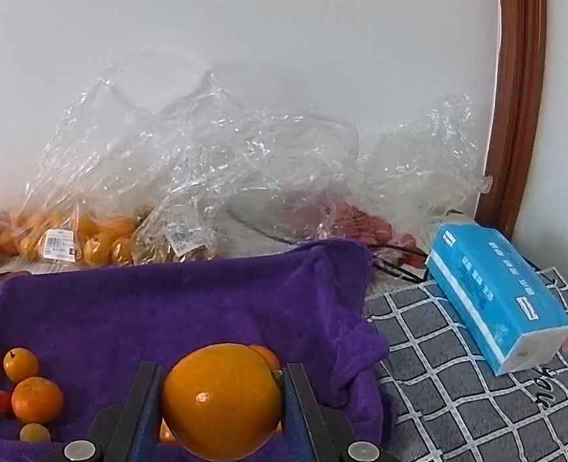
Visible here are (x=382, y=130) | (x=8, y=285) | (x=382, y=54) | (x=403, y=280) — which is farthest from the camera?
(x=382, y=130)

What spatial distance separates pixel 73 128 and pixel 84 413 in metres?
0.306

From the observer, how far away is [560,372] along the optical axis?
310mm

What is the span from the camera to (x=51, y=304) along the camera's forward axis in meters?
0.352

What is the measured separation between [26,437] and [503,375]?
39.1cm

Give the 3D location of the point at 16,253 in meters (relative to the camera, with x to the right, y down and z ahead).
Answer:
(-0.351, 0.023, 0.454)

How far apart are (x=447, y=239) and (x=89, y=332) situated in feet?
1.182

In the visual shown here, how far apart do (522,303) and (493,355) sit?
2.02 inches

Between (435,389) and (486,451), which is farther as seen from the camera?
(435,389)

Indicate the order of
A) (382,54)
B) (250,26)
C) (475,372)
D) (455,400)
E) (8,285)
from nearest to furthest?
(455,400), (475,372), (8,285), (250,26), (382,54)

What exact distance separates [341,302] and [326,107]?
0.285 metres

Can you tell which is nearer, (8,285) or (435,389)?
(435,389)

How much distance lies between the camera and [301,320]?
367mm

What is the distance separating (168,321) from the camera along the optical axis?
0.359 m

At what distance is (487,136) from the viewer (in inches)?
22.95

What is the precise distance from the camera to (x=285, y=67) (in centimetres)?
49.0

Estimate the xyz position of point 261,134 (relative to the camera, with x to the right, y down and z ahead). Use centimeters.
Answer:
(-1.7, -7.8, 32.4)

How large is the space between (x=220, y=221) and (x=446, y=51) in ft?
1.324

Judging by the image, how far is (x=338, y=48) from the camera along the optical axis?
48.9 centimetres

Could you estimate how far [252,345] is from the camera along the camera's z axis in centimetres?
33.1

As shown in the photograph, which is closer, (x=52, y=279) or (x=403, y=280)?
(x=52, y=279)

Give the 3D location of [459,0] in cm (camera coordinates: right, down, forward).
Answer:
(26.1, -33.1, 47.7)

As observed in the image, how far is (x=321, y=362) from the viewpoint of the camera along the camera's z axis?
32.0 cm
